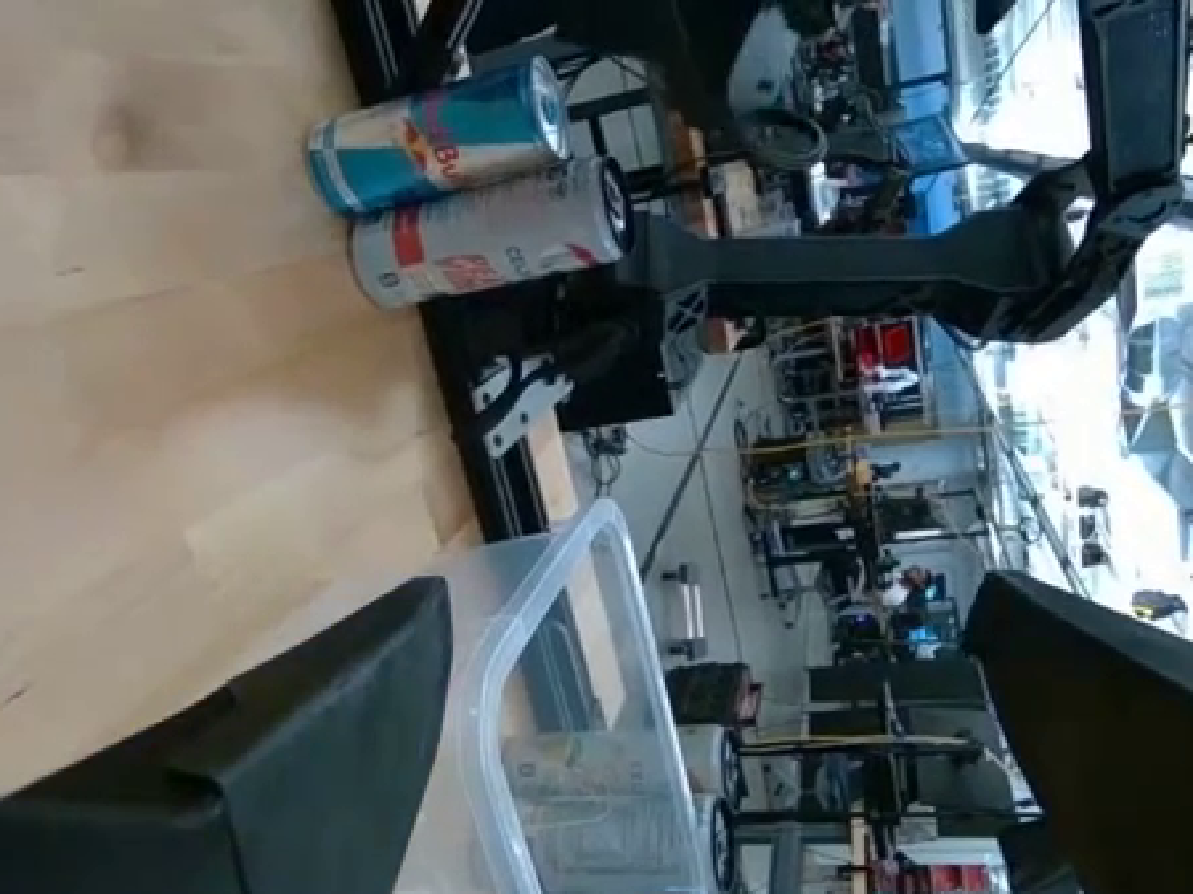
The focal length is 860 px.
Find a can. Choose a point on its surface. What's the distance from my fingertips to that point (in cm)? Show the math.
Where the fingertips would meet: pixel (703, 619), depth: about 10.9 cm
Can: pixel (454, 136), depth: about 43.3 cm
Ahead = object depth - fingertip depth = 43.3 - 10.9 = 32.4 cm
Right of the fingertips: about -9.4 cm
Down from the fingertips: about -18.7 cm
Total distance = sqrt(ahead^2 + right^2 + down^2) = sqrt(32.4^2 + (-9.4)^2 + (-18.7)^2) = 38.6 cm
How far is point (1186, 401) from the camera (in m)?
4.608
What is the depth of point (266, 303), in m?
0.417
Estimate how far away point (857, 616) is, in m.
4.929
